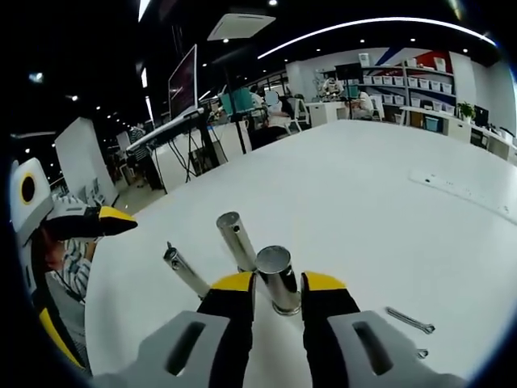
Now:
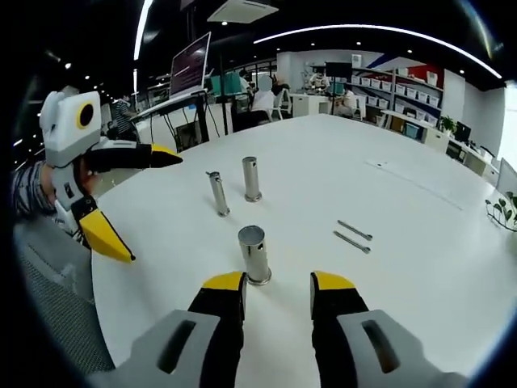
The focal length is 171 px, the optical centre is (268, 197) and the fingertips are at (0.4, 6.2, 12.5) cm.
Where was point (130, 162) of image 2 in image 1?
[82, 230]
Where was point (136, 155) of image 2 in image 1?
[87, 223]
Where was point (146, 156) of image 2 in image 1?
[96, 223]
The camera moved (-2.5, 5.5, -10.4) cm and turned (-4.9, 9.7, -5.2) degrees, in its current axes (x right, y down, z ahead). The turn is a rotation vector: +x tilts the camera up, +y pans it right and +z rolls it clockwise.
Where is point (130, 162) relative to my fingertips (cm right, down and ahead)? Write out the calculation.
Match in image 1: (82, 230)
Lens distortion: too large to triangulate
Depth by eye ≈ 15.7 cm
Right of the camera ≈ -17.2 cm
Down from the camera ≈ -4.4 cm
Offset = (right, down, depth) − fingertips = (-17.2, -4.4, 15.7) − (0.4, 6.2, 12.5) = (-17.6, -10.6, 3.2) cm
Would closing now pinch that exact spot? no
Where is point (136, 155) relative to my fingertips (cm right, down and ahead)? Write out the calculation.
Match in image 1: (87, 223)
Lens distortion: too large to triangulate
Depth by eye ≈ 16.0 cm
Right of the camera ≈ -16.3 cm
Down from the camera ≈ -5.2 cm
Offset = (right, down, depth) − fingertips = (-16.3, -5.2, 16.0) − (0.4, 6.2, 12.5) = (-16.7, -11.4, 3.5) cm
Would closing now pinch that exact spot? no
